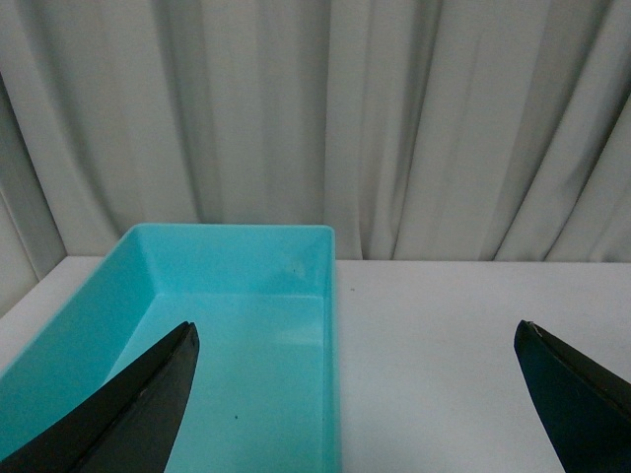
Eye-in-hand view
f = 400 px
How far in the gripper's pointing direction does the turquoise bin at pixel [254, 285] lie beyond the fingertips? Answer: about 32.6 cm
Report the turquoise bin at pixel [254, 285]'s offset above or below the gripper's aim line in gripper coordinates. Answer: down 22.6 cm
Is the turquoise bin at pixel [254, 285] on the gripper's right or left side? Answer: left
